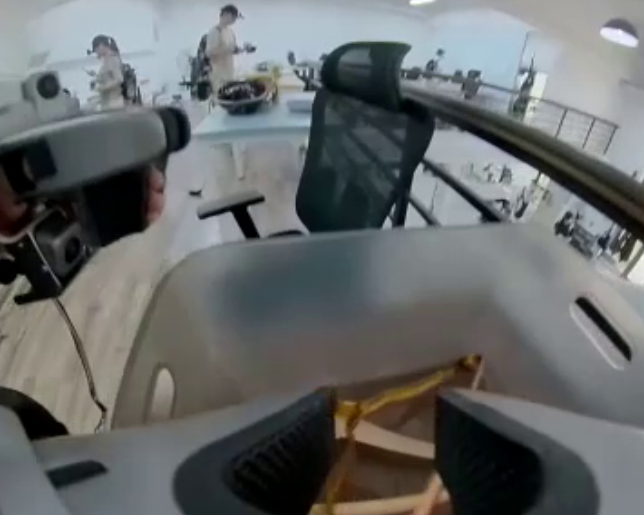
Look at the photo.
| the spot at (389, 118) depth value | 67.0 cm |
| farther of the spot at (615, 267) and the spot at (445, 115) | The spot at (615, 267) |
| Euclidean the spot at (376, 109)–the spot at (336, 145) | 19.7 cm |
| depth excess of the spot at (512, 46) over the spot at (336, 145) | 302.4 cm |
